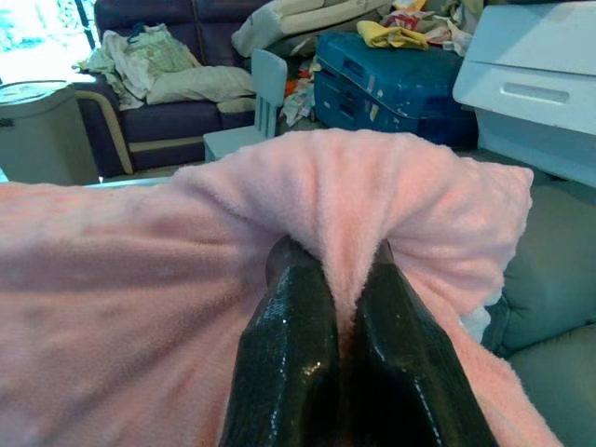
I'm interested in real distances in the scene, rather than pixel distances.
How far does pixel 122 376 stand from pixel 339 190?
7.2cm

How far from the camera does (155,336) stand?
0.330ft

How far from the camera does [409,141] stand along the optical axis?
0.11 meters

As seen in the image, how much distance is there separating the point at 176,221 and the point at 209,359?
39 mm

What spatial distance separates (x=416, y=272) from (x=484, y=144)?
2.981 feet

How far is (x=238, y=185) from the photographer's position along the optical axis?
0.338 ft

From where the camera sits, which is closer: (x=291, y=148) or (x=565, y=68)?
(x=291, y=148)

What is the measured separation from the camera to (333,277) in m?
0.07

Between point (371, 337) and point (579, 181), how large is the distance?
0.86m

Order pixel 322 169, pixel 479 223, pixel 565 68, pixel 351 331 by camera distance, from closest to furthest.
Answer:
pixel 351 331, pixel 322 169, pixel 479 223, pixel 565 68

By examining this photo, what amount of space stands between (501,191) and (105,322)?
133mm

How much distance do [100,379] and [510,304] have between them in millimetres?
625

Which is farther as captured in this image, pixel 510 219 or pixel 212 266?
pixel 510 219

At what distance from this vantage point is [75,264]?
109 mm

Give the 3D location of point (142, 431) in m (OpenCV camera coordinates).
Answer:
(-0.037, 0.050, 0.092)

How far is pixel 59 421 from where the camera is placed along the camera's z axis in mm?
94

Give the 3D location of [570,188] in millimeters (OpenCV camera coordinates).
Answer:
(521, -64, 716)

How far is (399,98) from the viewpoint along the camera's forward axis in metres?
0.90

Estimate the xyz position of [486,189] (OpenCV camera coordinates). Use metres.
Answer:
(0.062, -0.011, 0.123)

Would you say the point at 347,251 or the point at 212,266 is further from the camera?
the point at 212,266

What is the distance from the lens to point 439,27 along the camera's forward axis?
1266mm

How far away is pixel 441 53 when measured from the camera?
1.04m

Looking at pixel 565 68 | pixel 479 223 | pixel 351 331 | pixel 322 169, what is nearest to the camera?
pixel 351 331
